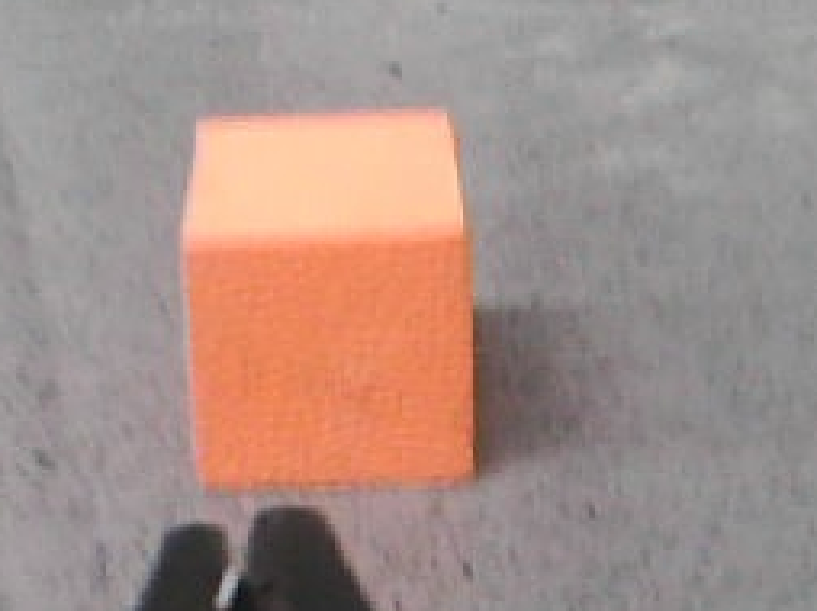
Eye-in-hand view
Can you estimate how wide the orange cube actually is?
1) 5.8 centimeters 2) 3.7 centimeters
1
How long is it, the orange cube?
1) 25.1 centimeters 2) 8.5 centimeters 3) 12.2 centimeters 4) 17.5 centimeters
2
